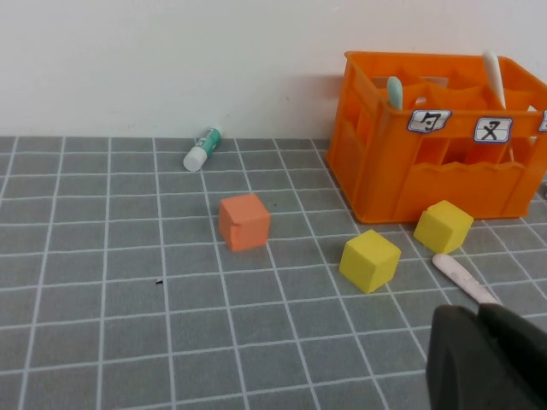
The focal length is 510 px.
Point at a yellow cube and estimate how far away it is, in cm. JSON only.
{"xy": [369, 260], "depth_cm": 43.6}
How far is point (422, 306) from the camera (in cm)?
45.0
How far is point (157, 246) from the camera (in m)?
0.469
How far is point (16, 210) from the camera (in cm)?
48.5
